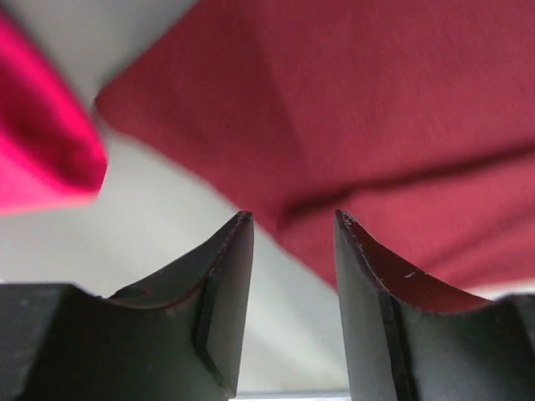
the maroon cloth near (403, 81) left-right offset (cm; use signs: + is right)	4
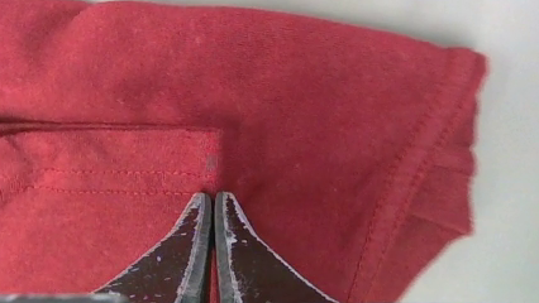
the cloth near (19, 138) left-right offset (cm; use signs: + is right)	-6
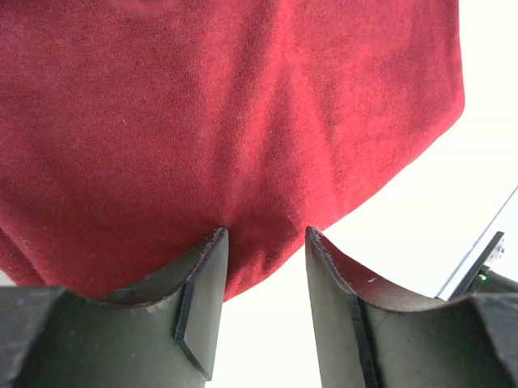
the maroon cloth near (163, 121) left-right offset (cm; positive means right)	-4
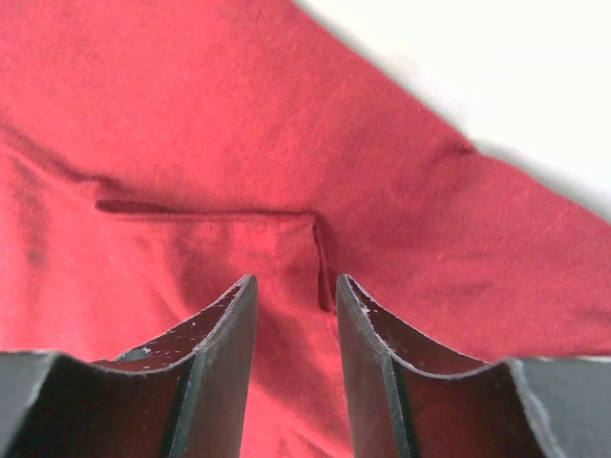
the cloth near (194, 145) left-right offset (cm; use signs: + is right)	-4
